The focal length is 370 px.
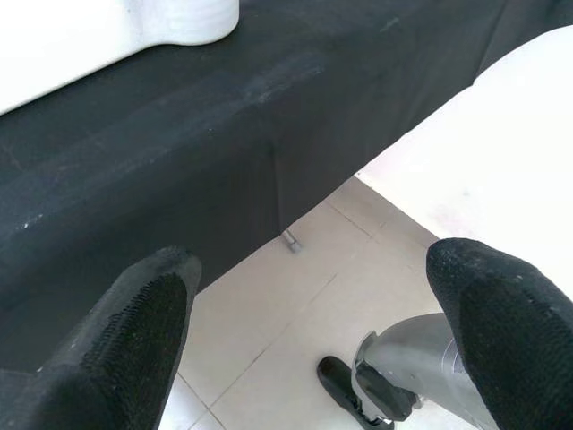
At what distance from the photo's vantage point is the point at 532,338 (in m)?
0.06

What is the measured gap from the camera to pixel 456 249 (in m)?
0.09

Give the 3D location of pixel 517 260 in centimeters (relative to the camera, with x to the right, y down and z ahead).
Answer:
(4.9, 0.9, 7.6)

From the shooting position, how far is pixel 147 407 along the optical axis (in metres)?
0.07

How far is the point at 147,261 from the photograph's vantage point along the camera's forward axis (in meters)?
0.09

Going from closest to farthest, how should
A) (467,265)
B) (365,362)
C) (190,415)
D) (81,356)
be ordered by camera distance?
1. (81,356)
2. (467,265)
3. (365,362)
4. (190,415)

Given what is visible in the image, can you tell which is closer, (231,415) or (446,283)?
(446,283)

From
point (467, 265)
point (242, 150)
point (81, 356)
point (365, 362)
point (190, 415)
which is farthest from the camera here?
point (190, 415)

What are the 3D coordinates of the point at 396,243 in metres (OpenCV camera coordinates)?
(0.289, 0.073, 0.969)

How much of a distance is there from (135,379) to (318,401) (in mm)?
800

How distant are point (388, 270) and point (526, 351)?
89.3 cm

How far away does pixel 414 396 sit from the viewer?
1.464 ft

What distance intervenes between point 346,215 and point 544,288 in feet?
3.14

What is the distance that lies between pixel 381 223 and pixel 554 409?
96.1 cm

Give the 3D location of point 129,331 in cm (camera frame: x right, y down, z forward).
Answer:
(-2.9, 2.1, 6.5)

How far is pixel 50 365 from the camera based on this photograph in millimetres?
56

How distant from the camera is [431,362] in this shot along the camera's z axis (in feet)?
1.11

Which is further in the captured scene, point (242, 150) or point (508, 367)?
point (242, 150)

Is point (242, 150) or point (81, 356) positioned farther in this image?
point (242, 150)

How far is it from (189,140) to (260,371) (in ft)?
2.39

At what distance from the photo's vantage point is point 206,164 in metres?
0.18

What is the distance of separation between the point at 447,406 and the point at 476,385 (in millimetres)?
321

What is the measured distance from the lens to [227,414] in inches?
29.26
